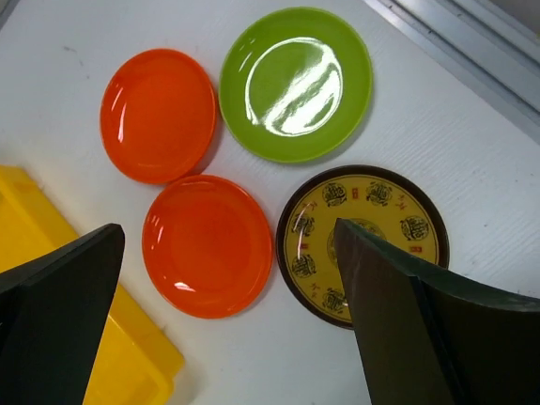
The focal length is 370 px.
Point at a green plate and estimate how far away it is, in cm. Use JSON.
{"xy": [297, 75], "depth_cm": 36.9}
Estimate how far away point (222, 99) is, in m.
0.384
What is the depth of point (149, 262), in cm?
41.0
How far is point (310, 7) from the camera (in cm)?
36.9
